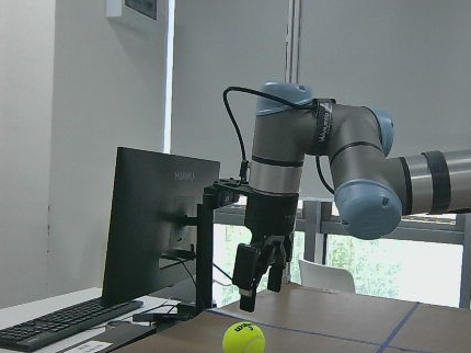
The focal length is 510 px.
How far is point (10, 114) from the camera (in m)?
2.120
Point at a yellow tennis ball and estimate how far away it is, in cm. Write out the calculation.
Location: (244, 338)
Opposite edges: (222, 343), (264, 343)
Span in the image = 264 − 222 = 42 px
Real span ≈ 6.6 cm
Distance from the camera = focal length × real span ÷ span in the image = 510 × 6.6 ÷ 42 = 80.1 cm
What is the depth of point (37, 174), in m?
2.100
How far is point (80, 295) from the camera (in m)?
1.555
